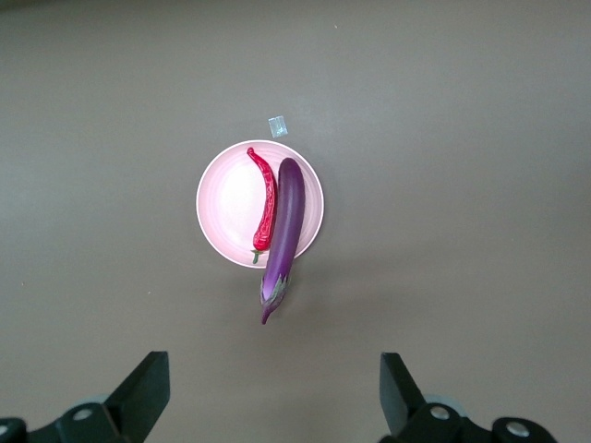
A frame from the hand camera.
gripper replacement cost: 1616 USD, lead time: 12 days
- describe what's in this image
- A red chili pepper and a purple eggplant lie on a round pink plate on a plain grey surface, with two dark gripper fingers at the bottom edge.
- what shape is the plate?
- The plate is round.
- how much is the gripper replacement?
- 1616 USD
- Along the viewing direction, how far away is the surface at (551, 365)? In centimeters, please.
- 57.2 cm.
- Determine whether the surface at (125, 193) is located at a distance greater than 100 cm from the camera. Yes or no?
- No.
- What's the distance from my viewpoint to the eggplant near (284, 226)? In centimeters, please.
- That's 51.4 cm.
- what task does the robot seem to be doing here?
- Picking or placing vegetables on a plate
